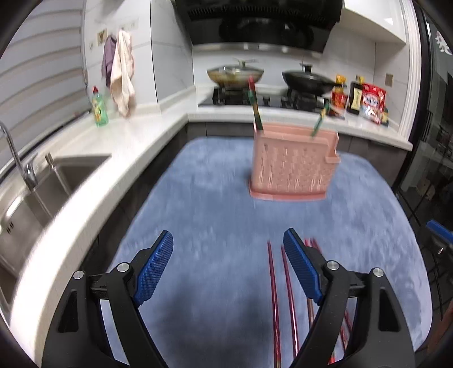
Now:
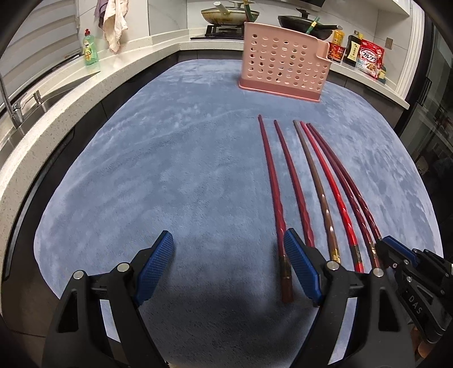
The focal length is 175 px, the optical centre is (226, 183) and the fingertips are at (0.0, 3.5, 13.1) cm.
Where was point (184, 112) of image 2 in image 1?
[201, 238]
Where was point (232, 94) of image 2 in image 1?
[243, 209]
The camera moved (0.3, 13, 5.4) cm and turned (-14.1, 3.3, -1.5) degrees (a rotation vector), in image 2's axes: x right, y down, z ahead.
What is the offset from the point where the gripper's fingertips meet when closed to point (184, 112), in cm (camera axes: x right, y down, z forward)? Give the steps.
Same point in image 1: (201, 238)
Lens distortion: too large to triangulate
Estimated depth ≈ 24.7 cm
Right of the camera ≈ -6.6 cm
Down from the camera ≈ -10.9 cm
Offset = (right, down, depth) − fingertips = (-6.6, -10.9, 24.7) − (0.0, 3.5, 13.1) = (-6.6, -14.4, 11.6) cm
If I closed now, would that point be between the fingertips? no
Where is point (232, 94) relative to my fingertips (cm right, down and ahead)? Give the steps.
Same point in image 1: (243, 209)
Lens distortion: too large to triangulate
Estimated depth ≈ 29.3 cm
Right of the camera ≈ 1.0 cm
Down from the camera ≈ -16.4 cm
Offset = (right, down, depth) − fingertips = (1.0, -16.4, 29.3) − (0.0, 3.5, 13.1) = (1.0, -19.9, 16.2) cm
If I closed now, would that point be between the fingertips? no
